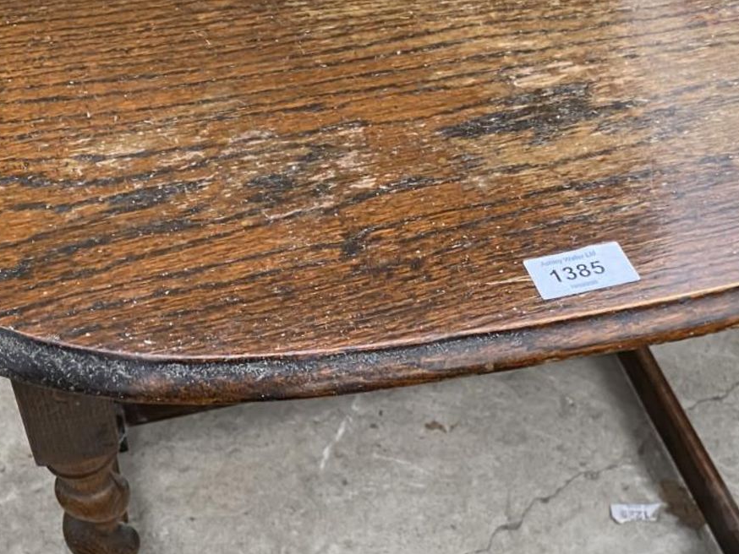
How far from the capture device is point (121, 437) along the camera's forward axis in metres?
1.26

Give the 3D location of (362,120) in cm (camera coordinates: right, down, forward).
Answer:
(0, -9, 73)

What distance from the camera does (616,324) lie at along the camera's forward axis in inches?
24.8

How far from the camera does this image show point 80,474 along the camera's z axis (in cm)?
74

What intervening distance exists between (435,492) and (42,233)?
27.7 inches

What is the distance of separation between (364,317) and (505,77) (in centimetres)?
22

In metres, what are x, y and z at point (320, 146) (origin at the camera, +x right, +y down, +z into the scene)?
(-0.03, -0.08, 0.71)

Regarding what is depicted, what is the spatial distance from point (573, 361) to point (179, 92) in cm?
82

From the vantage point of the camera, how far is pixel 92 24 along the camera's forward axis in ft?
2.55

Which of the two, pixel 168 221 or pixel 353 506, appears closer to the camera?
pixel 168 221

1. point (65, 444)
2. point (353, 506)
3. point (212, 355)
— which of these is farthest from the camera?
point (353, 506)

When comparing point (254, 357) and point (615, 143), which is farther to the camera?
point (615, 143)

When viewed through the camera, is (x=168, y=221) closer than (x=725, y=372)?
Yes

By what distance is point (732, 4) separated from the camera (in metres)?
0.82

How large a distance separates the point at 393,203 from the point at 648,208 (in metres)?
0.14

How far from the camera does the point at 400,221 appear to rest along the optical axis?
2.19 feet

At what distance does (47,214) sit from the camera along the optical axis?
65 cm

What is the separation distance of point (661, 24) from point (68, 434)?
1.51 feet

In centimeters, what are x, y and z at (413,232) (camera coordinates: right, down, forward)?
(2, -2, 66)

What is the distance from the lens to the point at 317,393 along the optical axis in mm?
608

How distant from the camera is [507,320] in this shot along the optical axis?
2.03 feet

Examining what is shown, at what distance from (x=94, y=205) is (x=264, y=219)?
9cm

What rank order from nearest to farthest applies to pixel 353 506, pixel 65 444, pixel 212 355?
pixel 212 355, pixel 65 444, pixel 353 506
